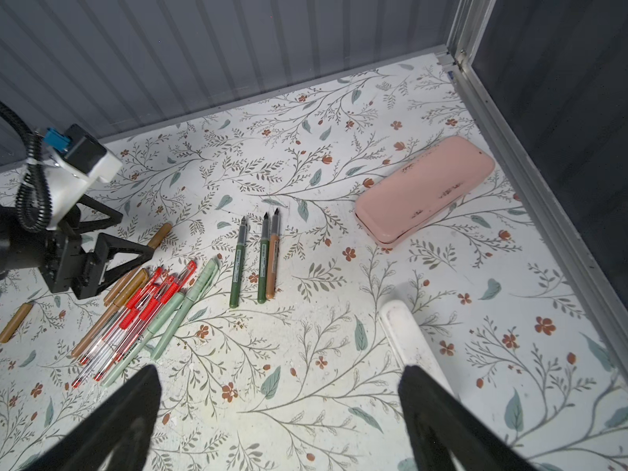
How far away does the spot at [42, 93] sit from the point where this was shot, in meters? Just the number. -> 0.446
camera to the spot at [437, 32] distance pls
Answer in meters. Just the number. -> 0.492
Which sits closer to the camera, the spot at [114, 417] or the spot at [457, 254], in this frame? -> spot at [114, 417]
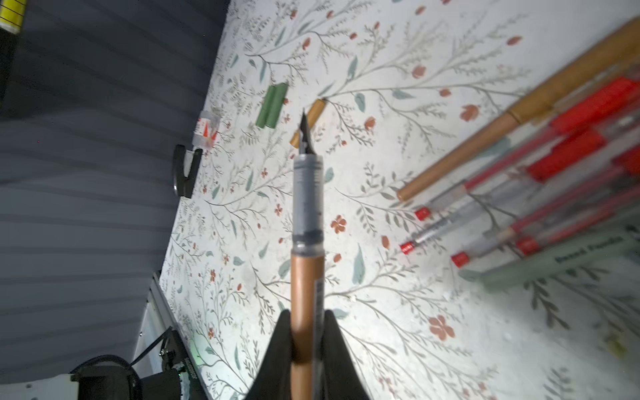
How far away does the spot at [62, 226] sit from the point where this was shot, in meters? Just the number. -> 0.434
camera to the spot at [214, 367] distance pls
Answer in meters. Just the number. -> 0.314
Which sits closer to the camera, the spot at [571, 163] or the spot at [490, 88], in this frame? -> spot at [571, 163]
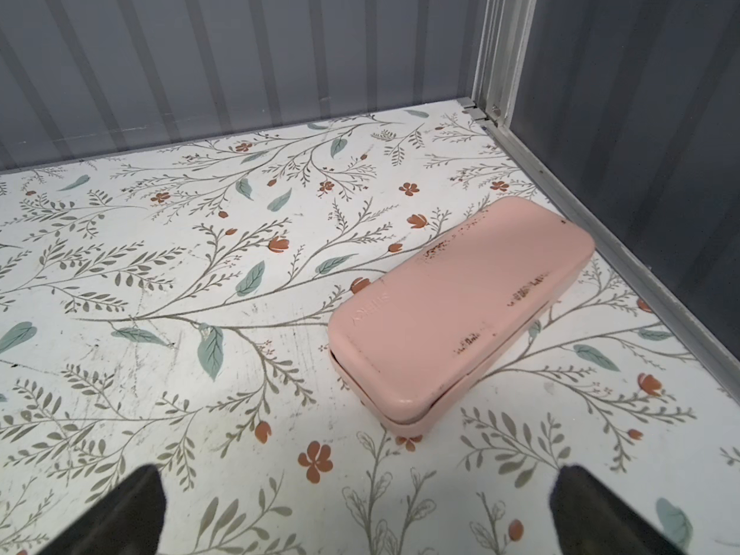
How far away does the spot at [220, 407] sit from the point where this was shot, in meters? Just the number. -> 0.210
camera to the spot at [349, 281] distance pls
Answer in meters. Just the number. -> 0.266
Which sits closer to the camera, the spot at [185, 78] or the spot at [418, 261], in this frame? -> spot at [418, 261]
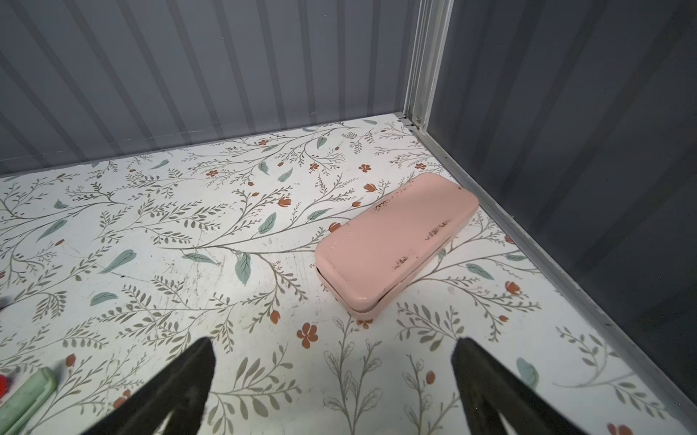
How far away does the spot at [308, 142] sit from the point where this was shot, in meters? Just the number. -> 0.384
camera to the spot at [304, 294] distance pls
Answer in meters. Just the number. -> 0.212
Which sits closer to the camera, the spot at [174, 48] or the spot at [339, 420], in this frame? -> spot at [339, 420]
